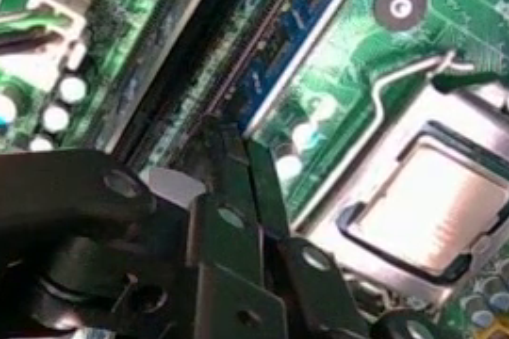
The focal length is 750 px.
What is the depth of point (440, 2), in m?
0.168
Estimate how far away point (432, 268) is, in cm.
20.0
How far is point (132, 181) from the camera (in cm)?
12.3
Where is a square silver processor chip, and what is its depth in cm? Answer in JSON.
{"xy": [442, 202], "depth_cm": 18.9}
